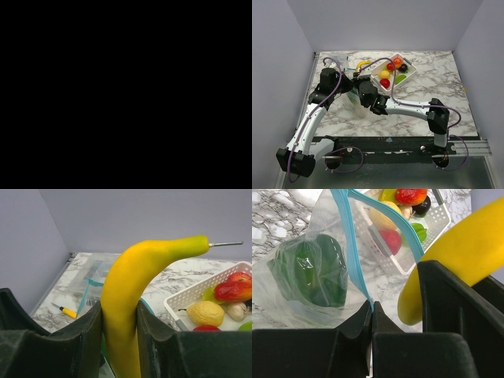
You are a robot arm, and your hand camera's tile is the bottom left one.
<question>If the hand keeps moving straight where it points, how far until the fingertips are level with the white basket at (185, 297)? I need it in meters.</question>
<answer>0.168 meters along the approach axis.</answer>
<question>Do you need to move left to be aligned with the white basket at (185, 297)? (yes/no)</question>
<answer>No</answer>
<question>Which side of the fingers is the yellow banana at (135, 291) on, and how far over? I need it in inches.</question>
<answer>I'd say 0.5 inches to the right.</answer>
